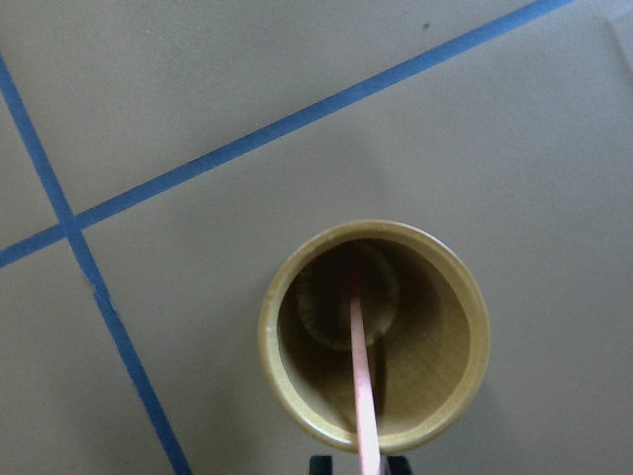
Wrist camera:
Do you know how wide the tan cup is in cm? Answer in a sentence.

I'd say 8.2 cm.

